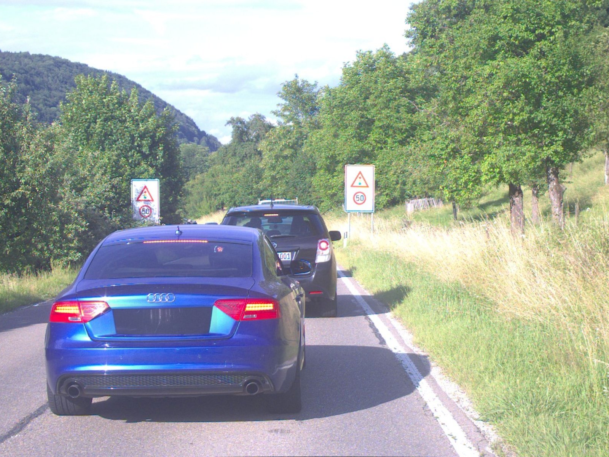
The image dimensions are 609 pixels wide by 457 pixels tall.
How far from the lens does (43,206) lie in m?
35.9

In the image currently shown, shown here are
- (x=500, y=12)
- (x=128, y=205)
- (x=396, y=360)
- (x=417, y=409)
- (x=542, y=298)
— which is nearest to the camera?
(x=417, y=409)

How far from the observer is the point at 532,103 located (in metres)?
27.6

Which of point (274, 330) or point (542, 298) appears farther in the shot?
point (542, 298)

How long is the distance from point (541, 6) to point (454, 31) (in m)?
6.81

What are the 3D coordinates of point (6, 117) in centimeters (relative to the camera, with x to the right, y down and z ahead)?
(-757, -281, 3321)

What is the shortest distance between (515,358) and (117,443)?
4350 millimetres

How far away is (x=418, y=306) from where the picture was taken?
18909 mm

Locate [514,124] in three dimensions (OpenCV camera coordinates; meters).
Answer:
(4.59, -2.26, 28.56)

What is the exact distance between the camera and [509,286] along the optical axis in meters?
17.5

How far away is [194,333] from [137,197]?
53.0 m

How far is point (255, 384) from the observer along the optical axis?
8.58 metres

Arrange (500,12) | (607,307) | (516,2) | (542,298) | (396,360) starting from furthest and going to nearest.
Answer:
1. (500,12)
2. (516,2)
3. (542,298)
4. (396,360)
5. (607,307)

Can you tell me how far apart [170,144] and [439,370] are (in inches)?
2101

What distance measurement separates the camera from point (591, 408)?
9199mm

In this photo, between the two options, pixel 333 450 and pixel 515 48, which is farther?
pixel 515 48

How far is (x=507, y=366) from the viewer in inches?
439

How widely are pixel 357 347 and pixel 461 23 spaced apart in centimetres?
2127

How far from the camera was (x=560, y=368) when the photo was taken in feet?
36.2

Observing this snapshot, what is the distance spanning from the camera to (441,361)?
42.1ft

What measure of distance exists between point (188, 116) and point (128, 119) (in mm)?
4087

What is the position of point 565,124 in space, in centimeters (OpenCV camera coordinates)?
(556, -221, 2778)

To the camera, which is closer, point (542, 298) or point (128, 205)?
point (542, 298)
